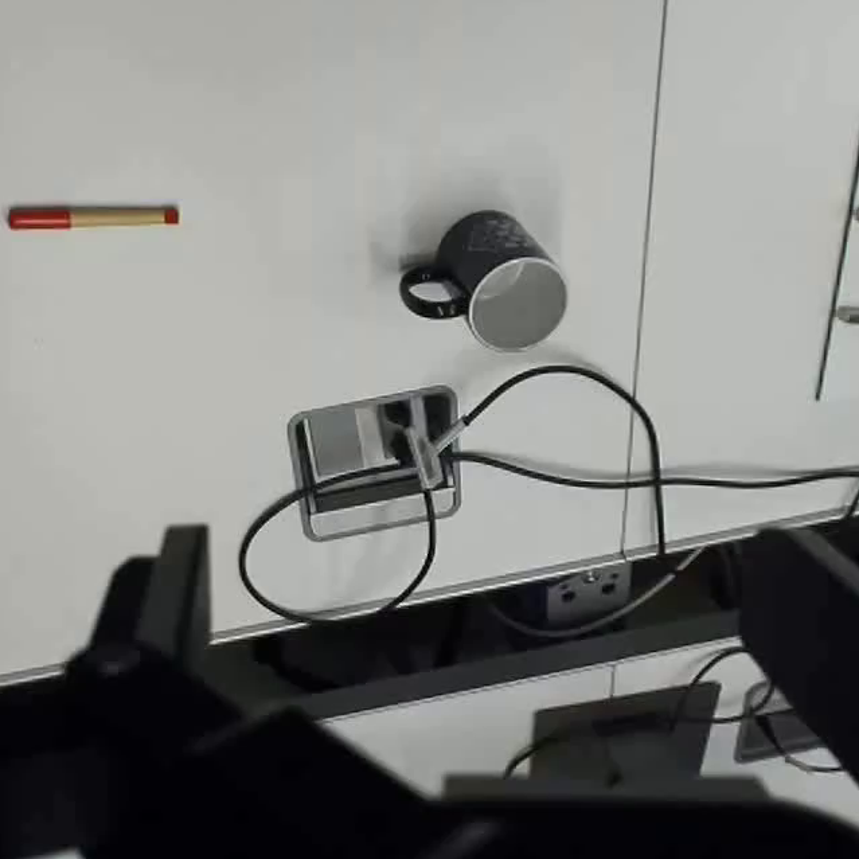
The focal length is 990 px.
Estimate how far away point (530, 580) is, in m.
1.052
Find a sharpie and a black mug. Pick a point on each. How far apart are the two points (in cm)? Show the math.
Sharpie: pixel (118, 215), depth ≈ 78.2 cm
Black mug: pixel (483, 261), depth ≈ 76.8 cm
Gap in the image plane ≈ 28.9 cm
Depth gap = 78.2 - 76.8 = 1.4 cm
Straight-line distance = sqrt(gap in the image plane^2 + depth gap^2) = sqrt(28.9^2 + 1.4^2) = 28.9 cm
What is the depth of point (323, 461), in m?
0.937
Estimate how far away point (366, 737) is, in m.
1.123
